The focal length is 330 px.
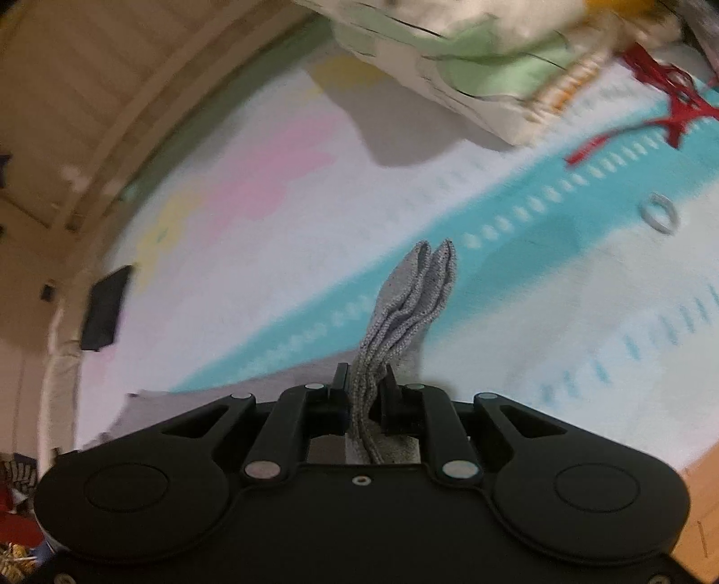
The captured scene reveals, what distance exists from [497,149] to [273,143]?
0.46 metres

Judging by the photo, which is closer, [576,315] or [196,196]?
[576,315]

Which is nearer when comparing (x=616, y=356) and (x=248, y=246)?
(x=616, y=356)

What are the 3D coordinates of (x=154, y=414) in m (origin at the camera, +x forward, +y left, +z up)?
(0.407, 0.316, -0.176)

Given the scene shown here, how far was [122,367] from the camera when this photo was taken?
593mm

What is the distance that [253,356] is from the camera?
39.1 centimetres

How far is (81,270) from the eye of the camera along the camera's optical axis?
0.96 meters

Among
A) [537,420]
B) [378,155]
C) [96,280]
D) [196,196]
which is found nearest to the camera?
[537,420]

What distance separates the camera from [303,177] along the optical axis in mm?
494

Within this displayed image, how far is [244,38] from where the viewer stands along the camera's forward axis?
2.896 ft

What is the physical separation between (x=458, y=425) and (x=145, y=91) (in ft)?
4.72

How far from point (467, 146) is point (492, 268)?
172 mm

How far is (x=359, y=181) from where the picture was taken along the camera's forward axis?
0.42 m

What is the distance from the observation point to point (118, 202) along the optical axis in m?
1.14

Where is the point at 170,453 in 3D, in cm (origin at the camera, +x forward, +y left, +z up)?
(5.5, 4.0, -3.2)

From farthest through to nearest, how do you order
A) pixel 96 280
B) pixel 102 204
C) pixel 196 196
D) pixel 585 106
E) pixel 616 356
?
pixel 102 204 → pixel 96 280 → pixel 196 196 → pixel 585 106 → pixel 616 356

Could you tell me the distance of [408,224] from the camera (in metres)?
0.35

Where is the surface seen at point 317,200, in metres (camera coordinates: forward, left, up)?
(0.448, 0.064, 0.137)

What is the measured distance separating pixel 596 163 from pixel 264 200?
1.575 feet

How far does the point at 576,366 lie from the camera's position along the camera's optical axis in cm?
19.6

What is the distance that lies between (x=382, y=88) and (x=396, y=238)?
340mm

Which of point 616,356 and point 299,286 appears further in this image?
point 299,286

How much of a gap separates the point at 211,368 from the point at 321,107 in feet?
1.69
